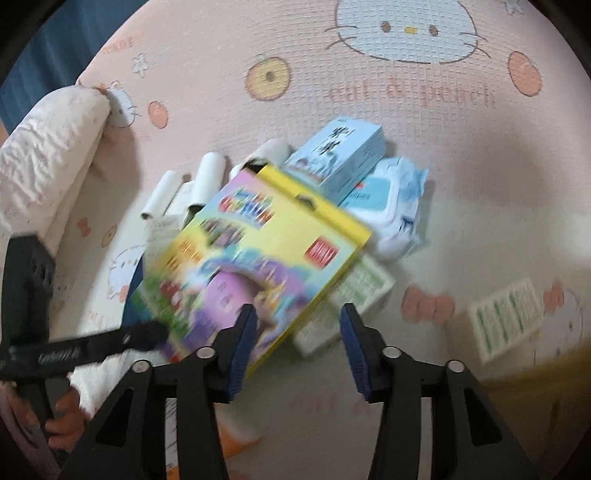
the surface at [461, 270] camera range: 0.18 m.
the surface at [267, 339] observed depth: 0.14 m.
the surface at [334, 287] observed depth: 0.16 m.
